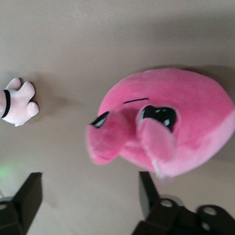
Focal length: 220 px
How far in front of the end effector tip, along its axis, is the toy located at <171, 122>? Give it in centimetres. 5.9 centimetres
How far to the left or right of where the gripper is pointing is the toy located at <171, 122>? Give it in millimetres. Right: 78 millimetres
